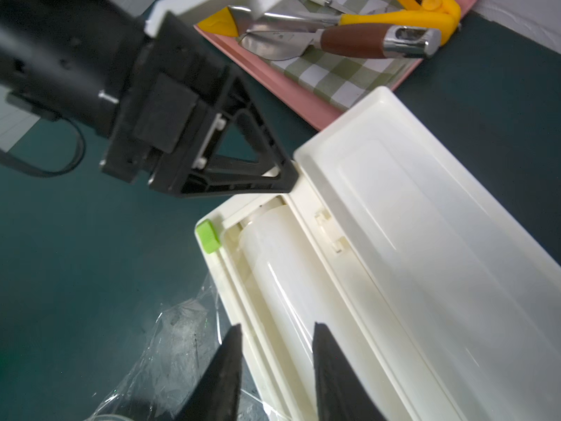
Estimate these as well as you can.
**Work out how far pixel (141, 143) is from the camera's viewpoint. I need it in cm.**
10.6

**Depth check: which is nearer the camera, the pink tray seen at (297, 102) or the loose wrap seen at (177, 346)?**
loose wrap

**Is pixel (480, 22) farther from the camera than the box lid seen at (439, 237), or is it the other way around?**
pixel (480, 22)

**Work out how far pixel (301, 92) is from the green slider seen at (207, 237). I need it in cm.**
20.8

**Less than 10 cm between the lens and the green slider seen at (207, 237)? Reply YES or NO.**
NO

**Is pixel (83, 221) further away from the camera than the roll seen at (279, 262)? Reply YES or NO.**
YES

